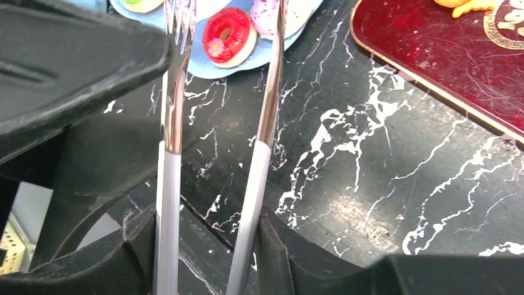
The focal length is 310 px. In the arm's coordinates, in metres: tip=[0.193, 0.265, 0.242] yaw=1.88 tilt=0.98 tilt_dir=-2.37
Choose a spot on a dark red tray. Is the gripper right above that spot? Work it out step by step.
Dark red tray: pixel (461, 55)
Where the gripper would land: (329, 183)
Gap right in the image ≈ 0.115 m
Gap up in the image ≈ 0.117 m
Image right, in the arm's axes = (cos(yaw), sin(yaw)) = (cos(1.88), sin(1.88)) = (-0.304, 0.953)
Image up, in the arm's axes = (-sin(yaw), cos(yaw)) = (-0.953, -0.304)
Move = gap right * image right + gap up * image up = 0.115 * (-0.304, 0.953) + 0.117 * (-0.953, -0.304) = (-0.146, 0.074) m
Target = tip + move = (0.193, 0.265) + (-0.146, 0.074) = (0.047, 0.339) m
Distance to move = sqrt((-0.146)^2 + 0.074^2) = 0.164 m
Lined up (within 0.02 m)? 0.164 >= 0.02, so no
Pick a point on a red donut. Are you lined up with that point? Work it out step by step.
Red donut: pixel (228, 28)
Where the gripper would land: (329, 183)
Gap right in the image ≈ -0.101 m
Gap up in the image ≈ 0.176 m
Image right, in the arm's axes = (cos(yaw), sin(yaw)) = (cos(1.88), sin(1.88)) = (-0.304, 0.953)
Image up, in the arm's axes = (-sin(yaw), cos(yaw)) = (-0.953, -0.304)
Move = gap right * image right + gap up * image up = -0.101 * (-0.304, 0.953) + 0.176 * (-0.953, -0.304) = (-0.137, -0.150) m
Target = tip + move = (0.193, 0.265) + (-0.137, -0.150) = (0.056, 0.115) m
Distance to move = sqrt((-0.137)^2 + (-0.150)^2) = 0.203 m
Lined up (within 0.02 m)? 0.203 >= 0.02, so no
